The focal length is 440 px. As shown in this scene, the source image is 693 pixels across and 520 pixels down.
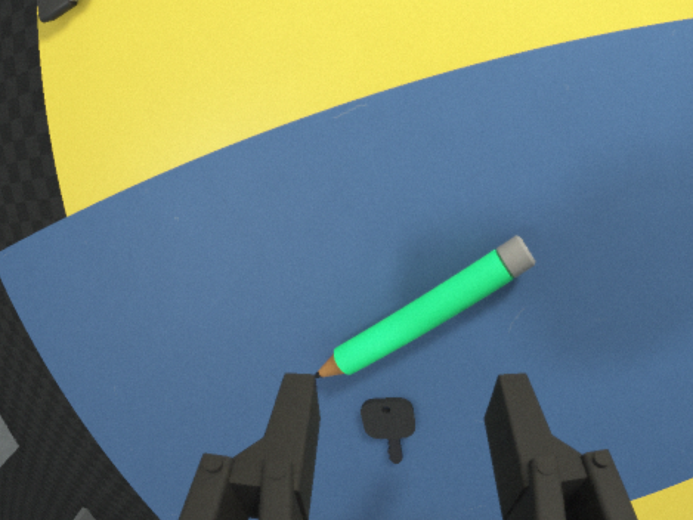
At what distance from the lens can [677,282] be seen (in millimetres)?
142

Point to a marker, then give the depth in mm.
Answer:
[432,309], 151 mm

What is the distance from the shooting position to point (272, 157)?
0.498 feet

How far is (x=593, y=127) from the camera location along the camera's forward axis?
12.7 cm

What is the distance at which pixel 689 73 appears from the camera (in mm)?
111

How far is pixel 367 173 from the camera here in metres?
0.148

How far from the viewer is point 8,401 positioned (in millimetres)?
1360

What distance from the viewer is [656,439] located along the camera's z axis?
17.4 centimetres

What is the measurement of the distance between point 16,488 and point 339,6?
2.880 metres

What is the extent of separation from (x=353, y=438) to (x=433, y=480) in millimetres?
50

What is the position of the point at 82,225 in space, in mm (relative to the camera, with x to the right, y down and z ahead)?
(-125, -14, 180)

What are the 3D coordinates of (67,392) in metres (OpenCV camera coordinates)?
(-0.180, 0.088, 0.234)

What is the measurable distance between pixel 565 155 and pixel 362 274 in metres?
0.085

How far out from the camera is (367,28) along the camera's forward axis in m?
0.130

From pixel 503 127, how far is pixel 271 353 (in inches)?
5.16

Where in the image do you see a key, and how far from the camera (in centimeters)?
(389, 423), 18.7 centimeters

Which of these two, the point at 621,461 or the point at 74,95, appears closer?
the point at 74,95
